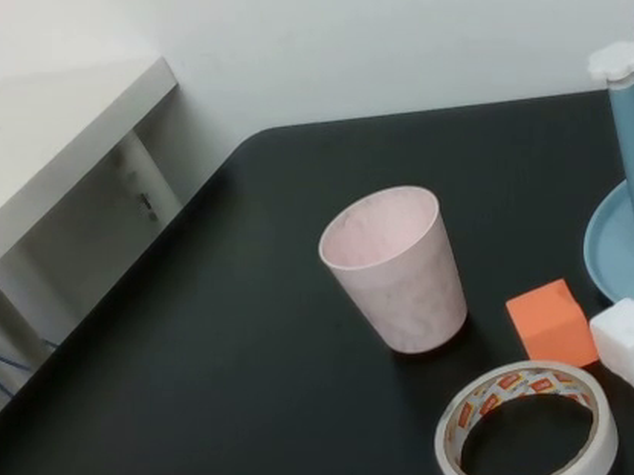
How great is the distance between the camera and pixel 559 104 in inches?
27.86

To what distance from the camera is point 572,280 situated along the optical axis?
54.7 centimetres

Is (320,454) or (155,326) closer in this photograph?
(320,454)

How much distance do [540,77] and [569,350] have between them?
0.37m

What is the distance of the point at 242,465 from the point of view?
540mm

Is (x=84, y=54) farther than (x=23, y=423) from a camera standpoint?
Yes

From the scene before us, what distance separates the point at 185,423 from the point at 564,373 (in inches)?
10.04

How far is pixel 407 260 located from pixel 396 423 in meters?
0.09

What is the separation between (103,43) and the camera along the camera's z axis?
1029 mm

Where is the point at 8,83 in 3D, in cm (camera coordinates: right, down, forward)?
(-38.1, -19.1, 115.9)

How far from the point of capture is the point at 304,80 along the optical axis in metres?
0.92

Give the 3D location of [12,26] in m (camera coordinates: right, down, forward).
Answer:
(-0.351, -0.244, 1.086)

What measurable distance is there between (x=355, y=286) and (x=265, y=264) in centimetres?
20.2

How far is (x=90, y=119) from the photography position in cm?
92.5

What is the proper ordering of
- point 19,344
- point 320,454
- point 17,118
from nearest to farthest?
point 320,454, point 17,118, point 19,344

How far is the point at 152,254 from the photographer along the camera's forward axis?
80.7cm

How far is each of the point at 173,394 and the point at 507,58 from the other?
1.311ft

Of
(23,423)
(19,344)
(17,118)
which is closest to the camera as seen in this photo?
(23,423)

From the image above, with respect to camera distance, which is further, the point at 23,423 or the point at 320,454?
the point at 23,423

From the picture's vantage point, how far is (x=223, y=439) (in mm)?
566

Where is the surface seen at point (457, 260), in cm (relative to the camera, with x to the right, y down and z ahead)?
(9.3, 1.5, 60.9)

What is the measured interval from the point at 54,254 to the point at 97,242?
0.12m

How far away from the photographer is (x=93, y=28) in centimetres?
101.9
